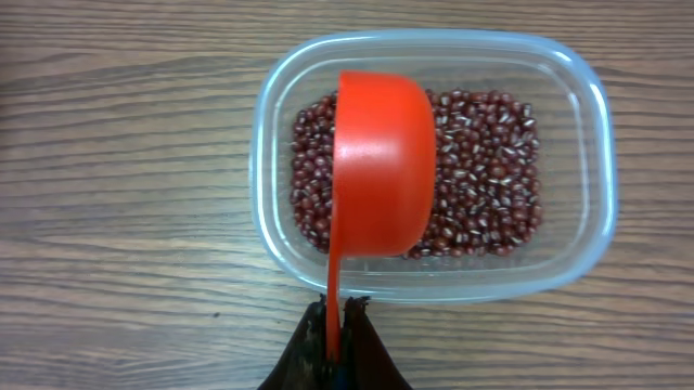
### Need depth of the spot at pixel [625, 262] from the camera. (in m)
Roughly 0.224 m from the viewpoint.

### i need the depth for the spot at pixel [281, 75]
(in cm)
Depth: 15.2 cm.

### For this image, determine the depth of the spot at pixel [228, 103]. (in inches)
Its depth is about 8.9 in.

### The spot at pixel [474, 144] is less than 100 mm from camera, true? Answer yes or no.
no

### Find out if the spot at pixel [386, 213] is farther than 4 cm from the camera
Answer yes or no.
yes

